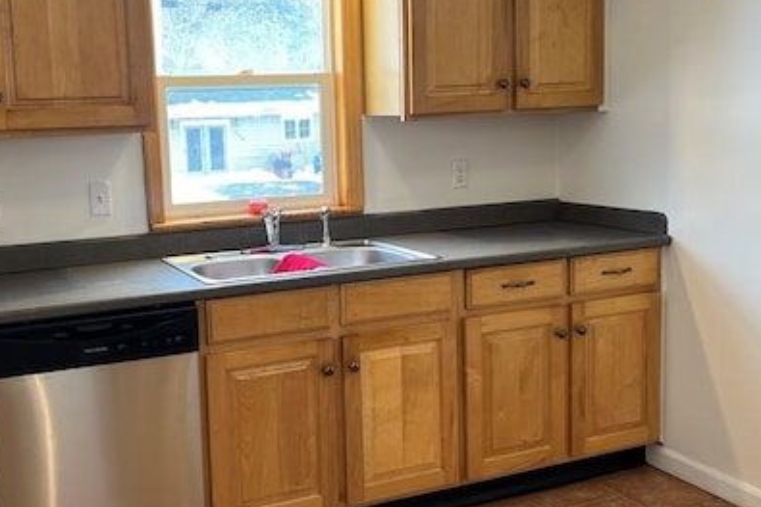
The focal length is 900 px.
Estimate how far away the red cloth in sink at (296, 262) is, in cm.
309.2
